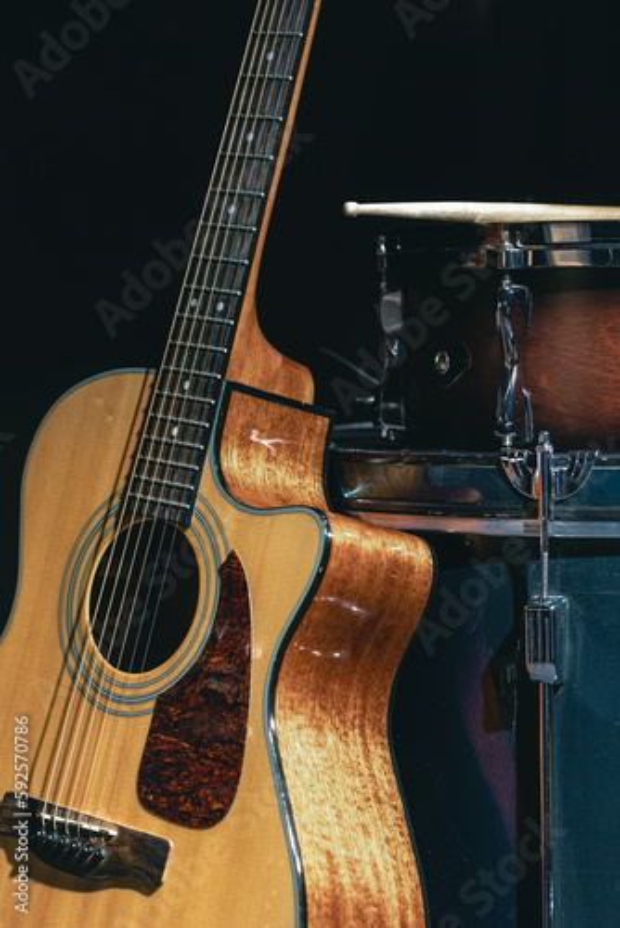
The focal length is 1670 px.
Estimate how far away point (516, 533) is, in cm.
108.8
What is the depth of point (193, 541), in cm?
109.8
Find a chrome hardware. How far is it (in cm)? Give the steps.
Pixel: (511, 362)
Edge pixels: (509, 277), (511, 444)
Apparent span = sqrt((511 - 509)^2 + (444 - 277)^2) = 167 px
True span: about 10.9 cm
Depth = focal length * true span / apparent span = 1670 * 10.9 / 167 = 109.0 cm
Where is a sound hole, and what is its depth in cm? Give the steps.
Pixel: (143, 596)
Edge pixels: (127, 670), (162, 522)
Apparent span = sqrt((162 - 127)^2 + (670 - 522)^2) = 152 px
True span: about 10.4 cm
Depth = focal length * true span / apparent span = 1670 * 10.4 / 152 = 114.3 cm
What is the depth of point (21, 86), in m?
1.482
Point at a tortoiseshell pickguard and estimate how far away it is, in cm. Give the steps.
Pixel: (203, 721)
Edge pixels: (175, 823), (236, 555)
Apparent span = sqrt((236 - 175)^2 + (823 - 555)^2) = 275 px
True span: about 17.3 cm
Depth = focal length * true span / apparent span = 1670 * 17.3 / 275 = 105.1 cm
